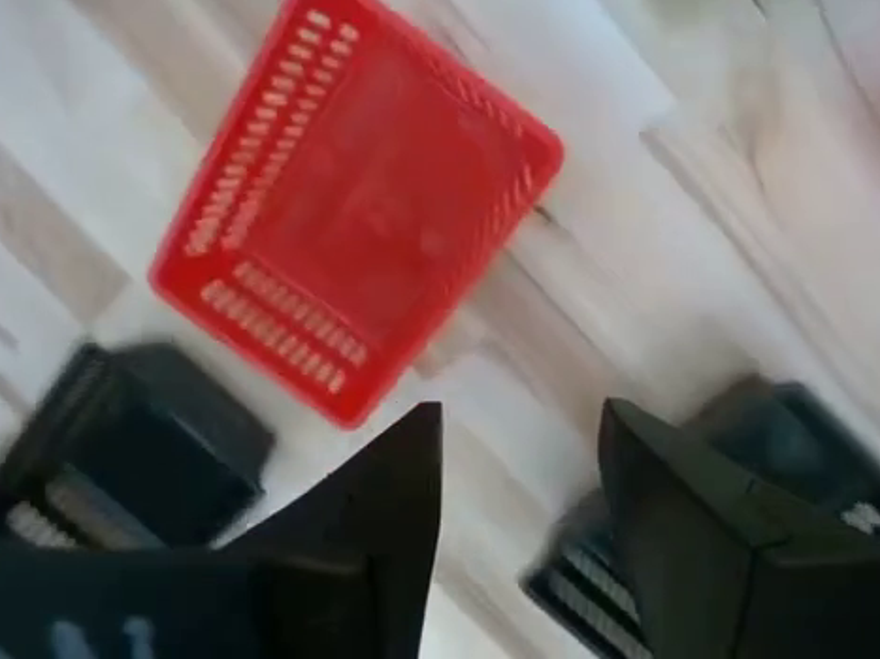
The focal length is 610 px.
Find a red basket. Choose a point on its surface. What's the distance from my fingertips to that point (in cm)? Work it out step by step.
Where the fingertips would meet: at (522, 427), depth ≈ 10.9 cm
Red basket: at (379, 166), depth ≈ 28.9 cm
Forward = object depth - fingertip depth = 28.9 - 10.9 = 18.0 cm
Right of the fingertips ≈ -5.0 cm
Down from the fingertips ≈ -9.3 cm
Straight-line distance = sqrt(forward^2 + right^2 + down^2) = sqrt(18.0^2 + (-5.0)^2 + (-9.3)^2) = 20.9 cm
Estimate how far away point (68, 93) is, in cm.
30.3
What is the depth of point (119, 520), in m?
0.383
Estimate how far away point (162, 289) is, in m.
0.262
